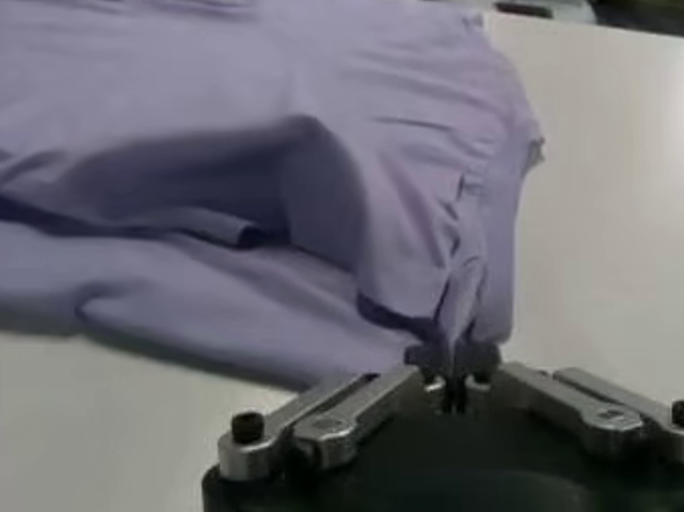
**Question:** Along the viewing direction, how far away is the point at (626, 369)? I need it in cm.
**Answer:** 22.1 cm

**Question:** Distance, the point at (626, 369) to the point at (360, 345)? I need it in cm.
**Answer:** 10.0 cm

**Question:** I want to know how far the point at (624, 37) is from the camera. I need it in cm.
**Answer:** 47.1 cm

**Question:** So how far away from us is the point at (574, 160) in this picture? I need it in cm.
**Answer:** 33.0 cm

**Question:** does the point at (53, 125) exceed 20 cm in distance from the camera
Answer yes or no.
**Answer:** yes

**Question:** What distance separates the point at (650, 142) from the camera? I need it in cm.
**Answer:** 34.7 cm

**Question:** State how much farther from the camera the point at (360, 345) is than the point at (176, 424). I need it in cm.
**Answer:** 4.9 cm

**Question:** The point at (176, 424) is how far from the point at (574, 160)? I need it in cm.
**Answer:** 22.8 cm

